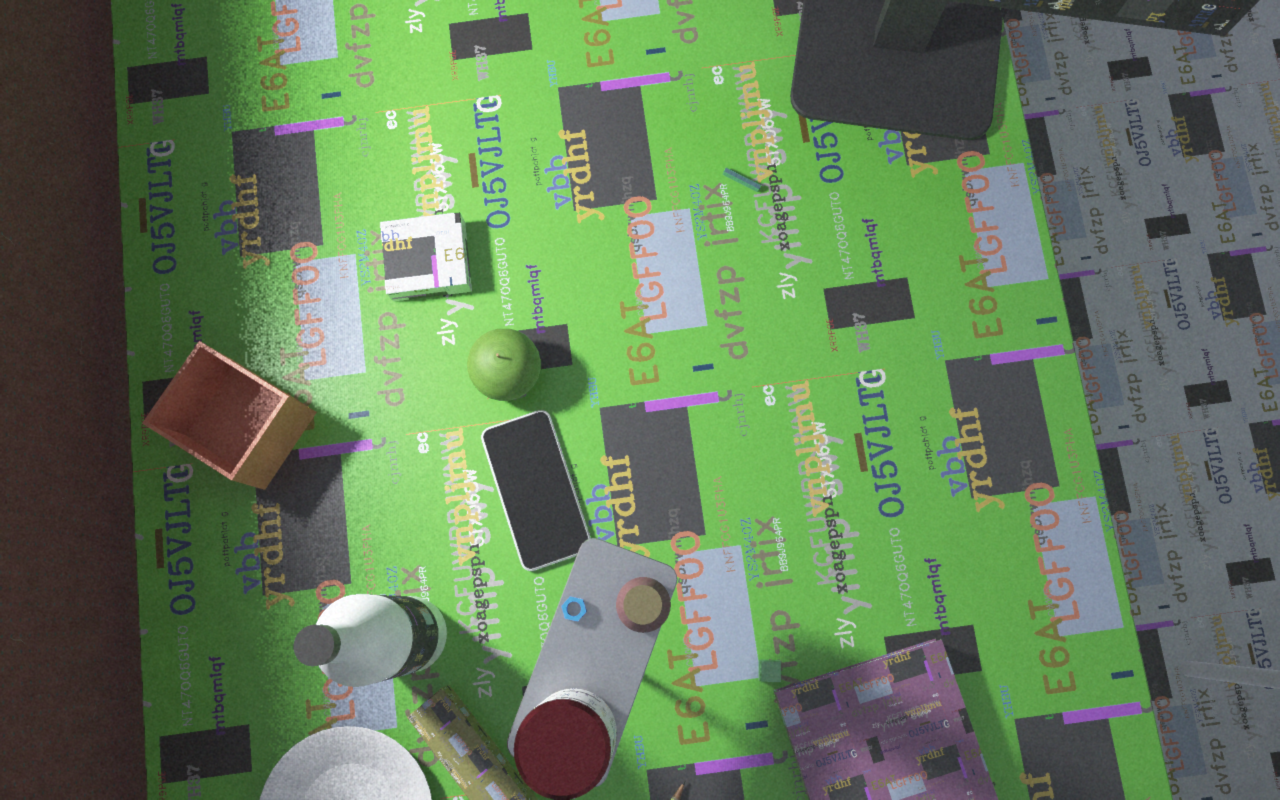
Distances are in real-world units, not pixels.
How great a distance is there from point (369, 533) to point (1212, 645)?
1609 millimetres

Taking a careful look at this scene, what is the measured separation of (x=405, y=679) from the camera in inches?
42.46

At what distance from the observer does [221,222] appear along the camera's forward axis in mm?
1174

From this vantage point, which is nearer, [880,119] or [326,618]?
[326,618]

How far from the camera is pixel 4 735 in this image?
901mm

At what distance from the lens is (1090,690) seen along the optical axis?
106.2 centimetres

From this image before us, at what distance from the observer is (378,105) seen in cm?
119.6

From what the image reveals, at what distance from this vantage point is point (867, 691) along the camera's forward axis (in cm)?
104.2

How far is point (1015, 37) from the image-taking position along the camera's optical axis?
2200 mm

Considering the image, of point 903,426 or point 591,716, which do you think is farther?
point 903,426

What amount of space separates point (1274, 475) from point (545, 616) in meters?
1.592

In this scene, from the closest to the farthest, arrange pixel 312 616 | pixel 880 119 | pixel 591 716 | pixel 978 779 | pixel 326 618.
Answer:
pixel 591 716 < pixel 326 618 < pixel 978 779 < pixel 312 616 < pixel 880 119

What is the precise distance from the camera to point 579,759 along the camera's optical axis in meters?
0.810

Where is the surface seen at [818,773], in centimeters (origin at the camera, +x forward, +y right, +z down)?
(102.9, 17.1, 35.7)

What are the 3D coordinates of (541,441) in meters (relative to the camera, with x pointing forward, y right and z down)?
(1.112, -0.102, 0.043)

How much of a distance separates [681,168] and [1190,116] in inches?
58.30

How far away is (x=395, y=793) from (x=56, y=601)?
367 millimetres
